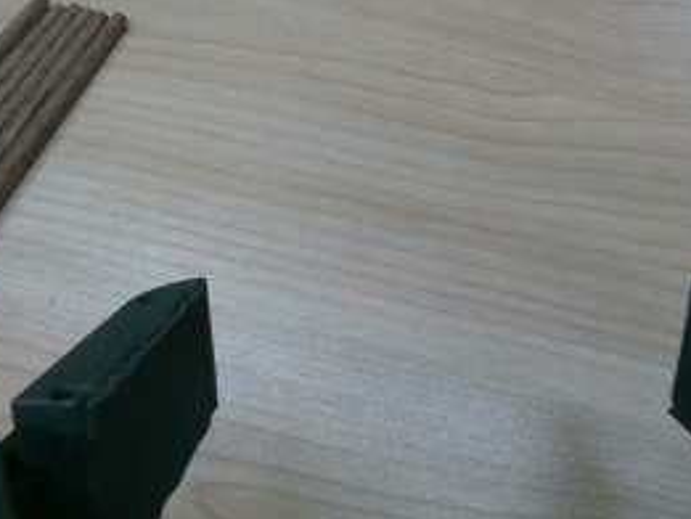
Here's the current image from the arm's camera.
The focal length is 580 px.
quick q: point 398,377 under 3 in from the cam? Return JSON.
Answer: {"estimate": false}
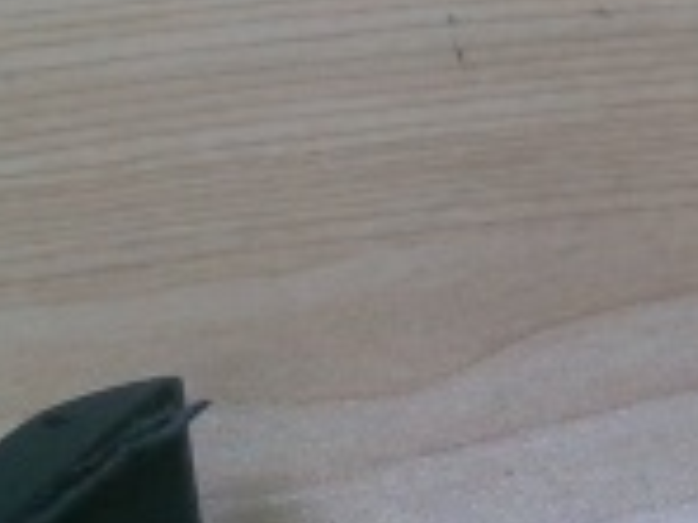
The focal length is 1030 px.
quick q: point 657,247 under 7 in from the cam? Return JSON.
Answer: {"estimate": true}
